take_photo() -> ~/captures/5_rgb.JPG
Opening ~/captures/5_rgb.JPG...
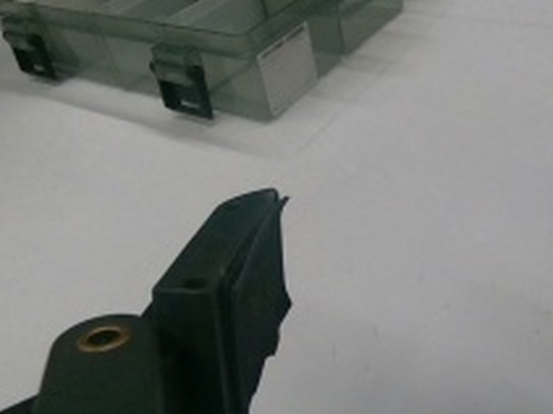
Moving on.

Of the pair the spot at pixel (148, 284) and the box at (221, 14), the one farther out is the box at (221, 14).
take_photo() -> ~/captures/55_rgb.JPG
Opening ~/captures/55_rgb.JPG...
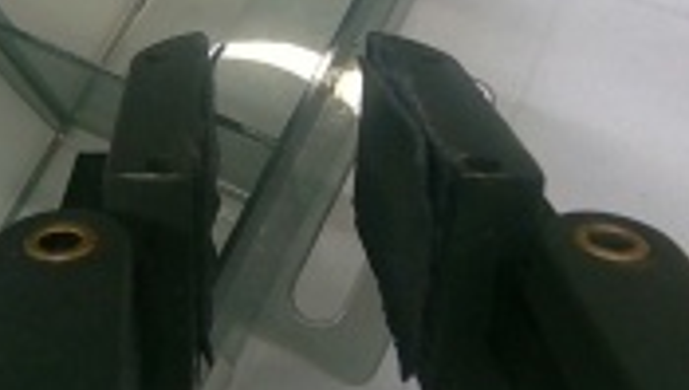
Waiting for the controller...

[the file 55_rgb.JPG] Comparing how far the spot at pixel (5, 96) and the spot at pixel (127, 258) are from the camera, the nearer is the spot at pixel (127, 258).
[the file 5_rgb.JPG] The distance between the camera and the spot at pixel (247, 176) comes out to 0.23 m.
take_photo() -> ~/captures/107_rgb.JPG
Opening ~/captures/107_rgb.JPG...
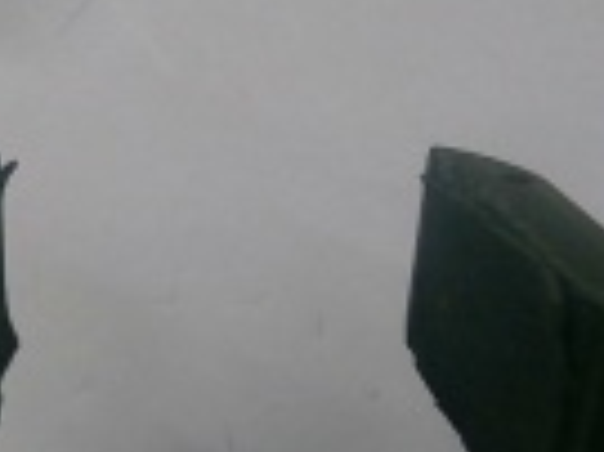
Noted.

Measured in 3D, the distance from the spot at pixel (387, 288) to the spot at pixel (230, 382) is 0.03 m.
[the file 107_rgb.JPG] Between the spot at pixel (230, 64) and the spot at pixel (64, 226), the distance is 0.05 m.
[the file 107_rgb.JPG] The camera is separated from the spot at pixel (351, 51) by 0.19 m.
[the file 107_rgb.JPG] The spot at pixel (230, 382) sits 0.15 m from the camera.
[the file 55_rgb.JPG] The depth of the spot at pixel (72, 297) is 0.06 m.
